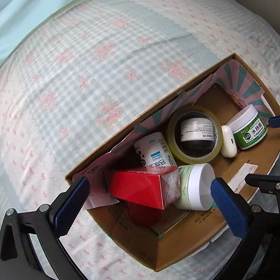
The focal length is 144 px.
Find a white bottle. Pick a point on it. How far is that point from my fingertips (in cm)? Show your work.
Where the fingertips would meet: at (150, 174), depth: about 13.1 cm
White bottle: at (153, 155), depth: about 20.2 cm
Forward = object depth - fingertip depth = 20.2 - 13.1 = 7.1 cm
Right of the fingertips: about 0.4 cm
Down from the fingertips: about -1.0 cm
Total distance = sqrt(forward^2 + right^2 + down^2) = sqrt(7.1^2 + 0.4^2 + (-1.0)^2) = 7.2 cm
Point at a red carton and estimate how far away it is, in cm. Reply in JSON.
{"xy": [144, 188], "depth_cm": 15.7}
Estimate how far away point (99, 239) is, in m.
0.220
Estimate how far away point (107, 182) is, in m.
0.202
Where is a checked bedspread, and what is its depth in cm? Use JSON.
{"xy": [69, 87], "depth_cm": 26.0}
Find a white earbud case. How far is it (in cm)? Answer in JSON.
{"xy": [228, 143], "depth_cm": 21.9}
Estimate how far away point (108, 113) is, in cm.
25.6
